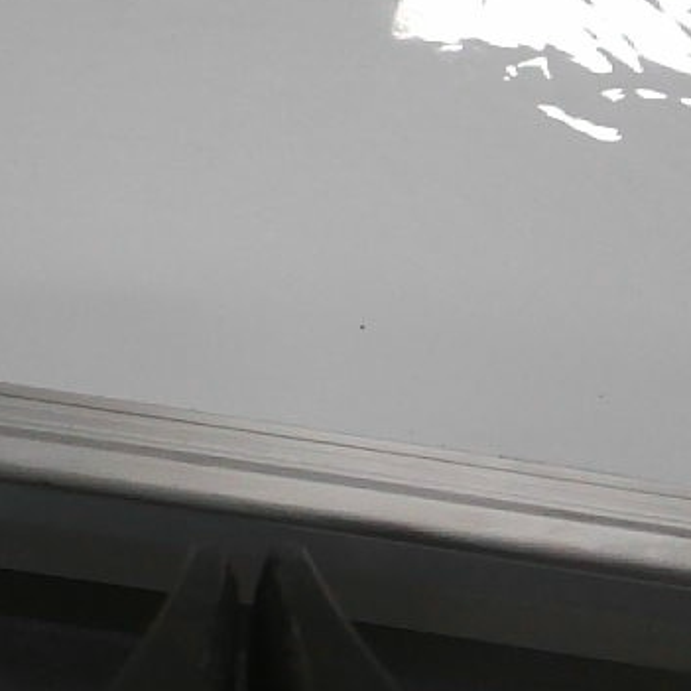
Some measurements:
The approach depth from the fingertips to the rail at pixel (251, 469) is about 8.4 centimeters.
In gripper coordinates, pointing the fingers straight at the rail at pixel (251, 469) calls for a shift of 0.1 centimeters to the right and 2.5 centimeters down.
